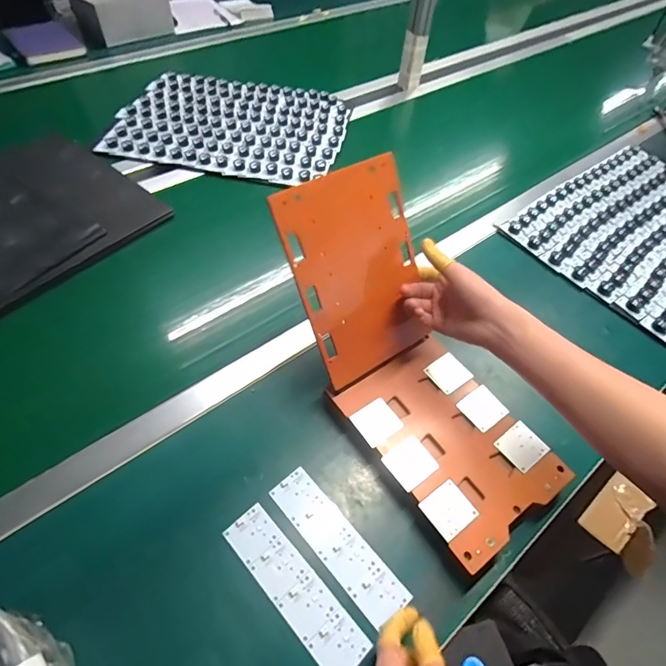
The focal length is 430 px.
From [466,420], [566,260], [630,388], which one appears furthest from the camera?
[566,260]

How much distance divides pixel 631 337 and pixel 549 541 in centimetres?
65.2

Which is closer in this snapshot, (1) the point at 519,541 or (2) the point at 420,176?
(1) the point at 519,541

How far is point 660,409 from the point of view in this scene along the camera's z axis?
36.7cm

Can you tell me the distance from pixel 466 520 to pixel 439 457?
0.070 meters

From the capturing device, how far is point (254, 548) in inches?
17.62

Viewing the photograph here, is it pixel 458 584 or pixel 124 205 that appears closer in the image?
pixel 458 584

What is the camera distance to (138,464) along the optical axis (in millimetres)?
504

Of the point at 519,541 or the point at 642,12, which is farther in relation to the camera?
the point at 642,12

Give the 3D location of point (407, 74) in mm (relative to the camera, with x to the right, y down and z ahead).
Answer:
(180, -627, 1041)

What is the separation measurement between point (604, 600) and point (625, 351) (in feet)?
2.310

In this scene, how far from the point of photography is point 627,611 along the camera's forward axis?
883 millimetres

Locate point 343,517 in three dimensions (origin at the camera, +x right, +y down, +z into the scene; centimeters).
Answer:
(1.1, 20.3, 47.0)

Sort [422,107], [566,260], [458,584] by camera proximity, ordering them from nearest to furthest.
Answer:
[458,584]
[566,260]
[422,107]

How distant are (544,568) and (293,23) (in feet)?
5.315

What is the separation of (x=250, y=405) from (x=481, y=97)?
5.258 ft

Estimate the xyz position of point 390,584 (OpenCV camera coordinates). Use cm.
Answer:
(5.8, 25.5, 43.4)

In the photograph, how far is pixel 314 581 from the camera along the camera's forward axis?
0.432 metres

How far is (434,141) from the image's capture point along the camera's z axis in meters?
1.811

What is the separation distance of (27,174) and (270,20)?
2.883ft

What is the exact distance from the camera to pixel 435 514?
444mm

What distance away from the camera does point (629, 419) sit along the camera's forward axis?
37.8cm

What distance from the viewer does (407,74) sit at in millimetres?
1041
